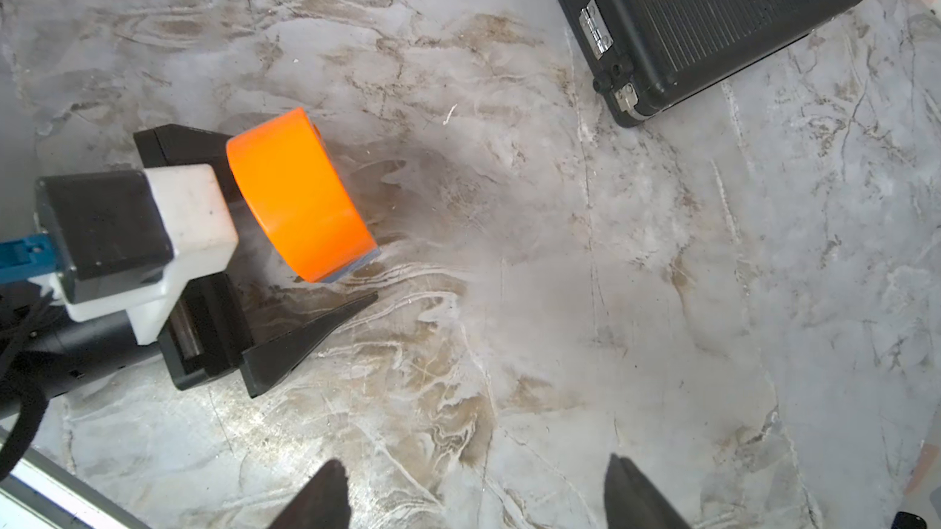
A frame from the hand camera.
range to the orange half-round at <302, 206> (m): 0.154
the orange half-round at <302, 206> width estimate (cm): 3.3
